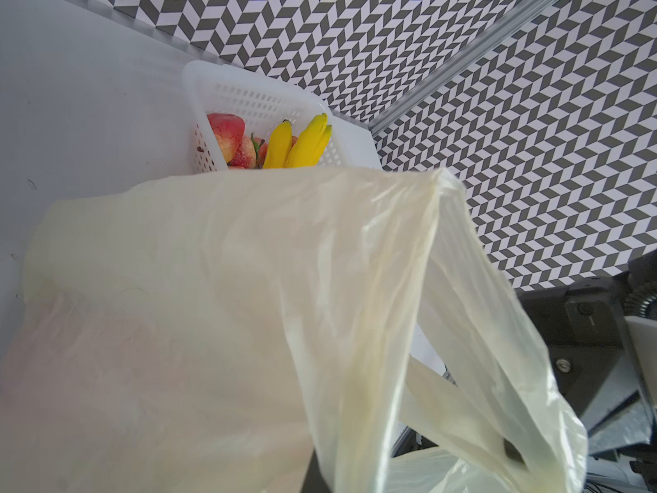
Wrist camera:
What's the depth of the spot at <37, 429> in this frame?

21.4 cm or so.

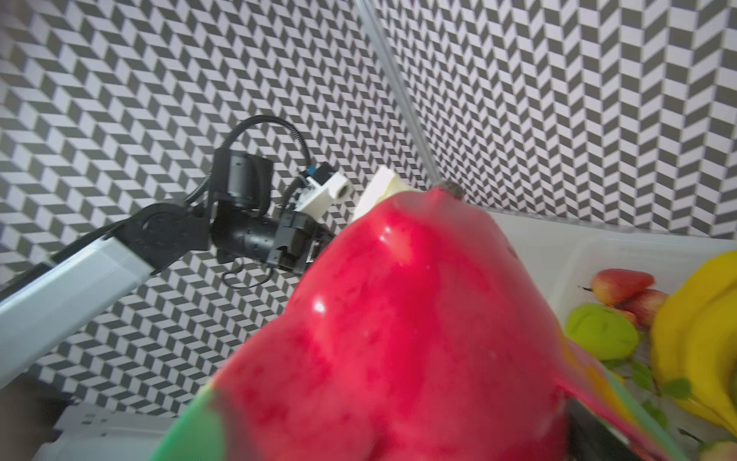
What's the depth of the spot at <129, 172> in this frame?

49.8 cm or so.

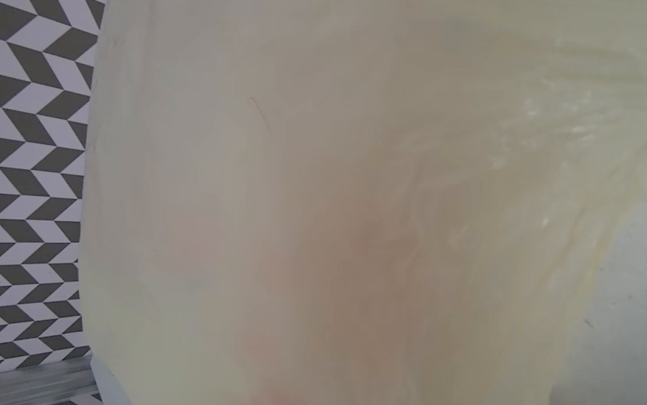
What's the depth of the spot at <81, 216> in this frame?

48.2 cm or so.

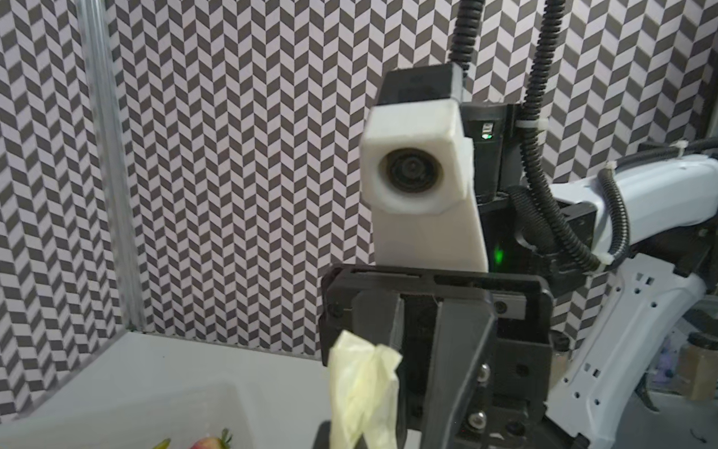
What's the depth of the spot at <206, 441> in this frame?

46.7 cm or so.

